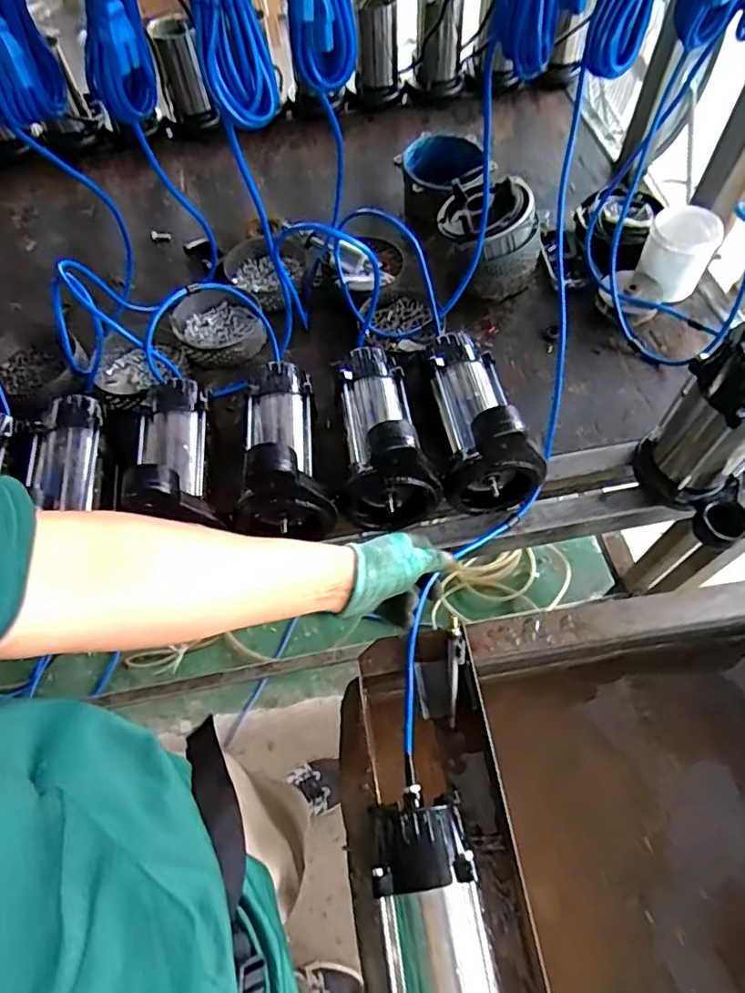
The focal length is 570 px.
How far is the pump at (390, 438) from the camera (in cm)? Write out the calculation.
Opposite edges: (353, 349), (413, 524)
Actual size ≈ 22.8 cm
Size in the image = sqrt((413 - 353)^2 + (524 - 349)^2) = 185 px
Depth = focal length * actual size / size in the image = 570 * 22.8 / 185 = 70.2 cm
